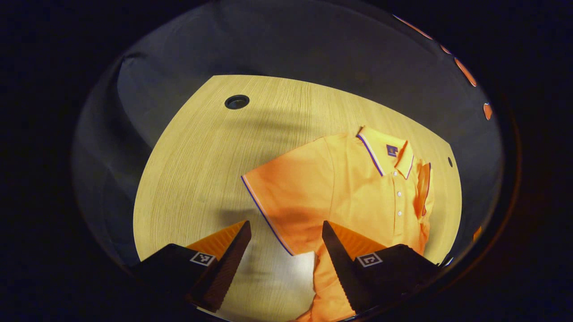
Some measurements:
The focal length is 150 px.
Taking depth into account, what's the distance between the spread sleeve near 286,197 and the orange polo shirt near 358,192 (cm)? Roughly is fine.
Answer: It comes to 12 centimeters.
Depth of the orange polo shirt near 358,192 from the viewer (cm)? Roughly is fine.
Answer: The camera is 21 centimeters from the orange polo shirt near 358,192.
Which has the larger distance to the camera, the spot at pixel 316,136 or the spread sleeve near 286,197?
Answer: The spot at pixel 316,136 is deeper.
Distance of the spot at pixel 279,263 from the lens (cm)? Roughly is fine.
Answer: 16 centimeters.
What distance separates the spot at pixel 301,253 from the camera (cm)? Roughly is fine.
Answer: About 17 centimeters from the camera.
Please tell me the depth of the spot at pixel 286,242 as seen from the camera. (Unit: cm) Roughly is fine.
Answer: The depth is 17 centimeters.
